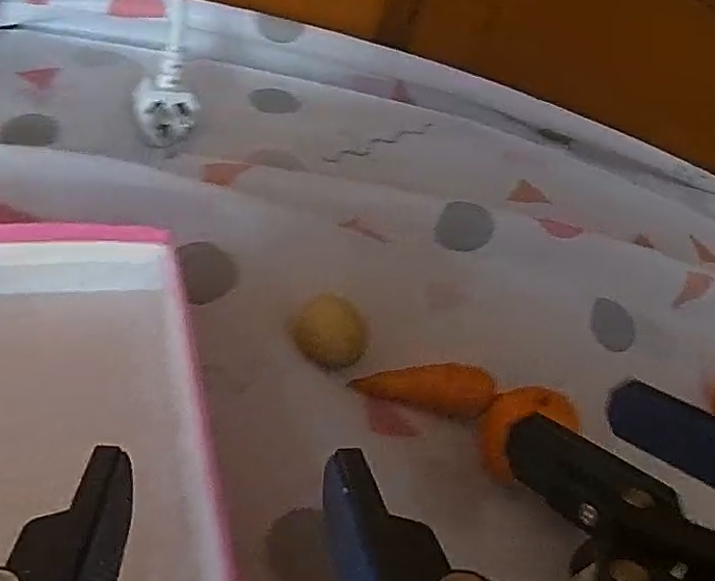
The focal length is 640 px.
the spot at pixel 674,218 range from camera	44cm
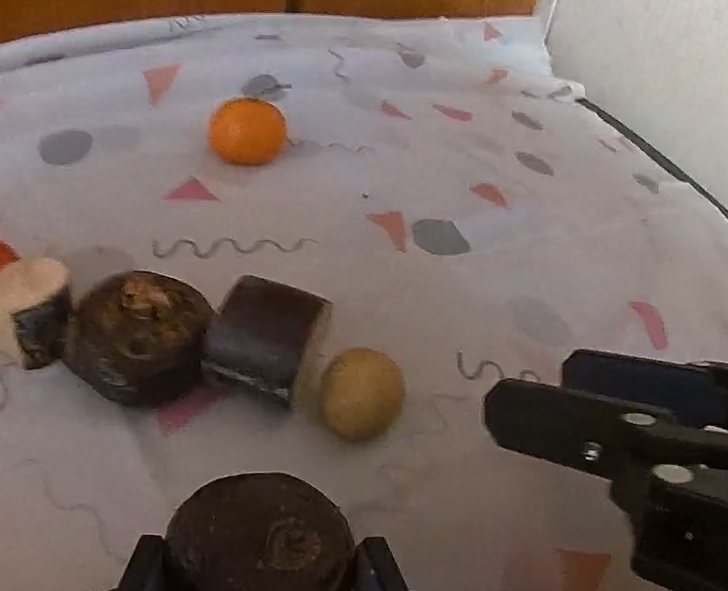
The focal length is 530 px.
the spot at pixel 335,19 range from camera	50cm
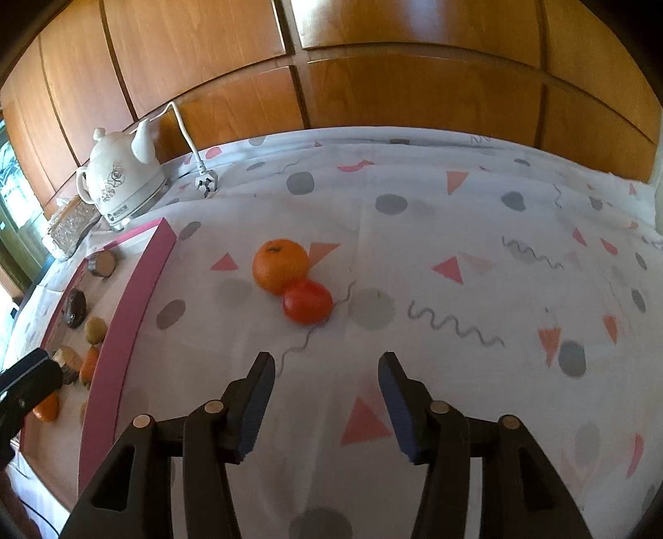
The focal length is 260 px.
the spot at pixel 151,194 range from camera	35cm
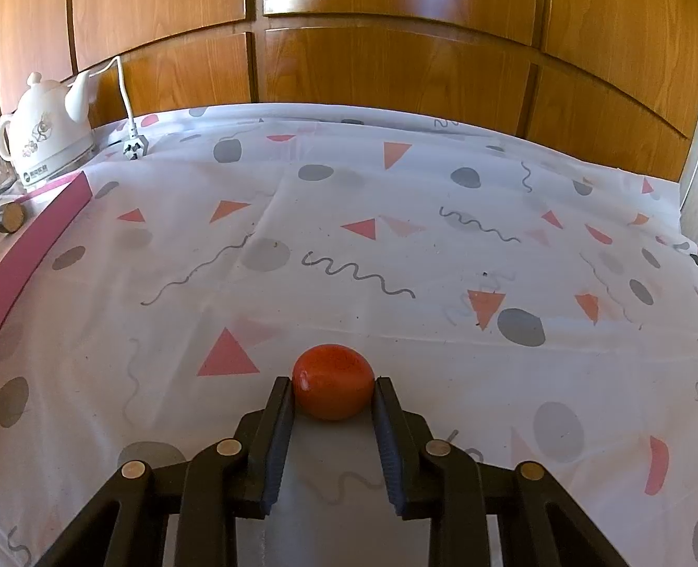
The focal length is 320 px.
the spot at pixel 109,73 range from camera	34cm
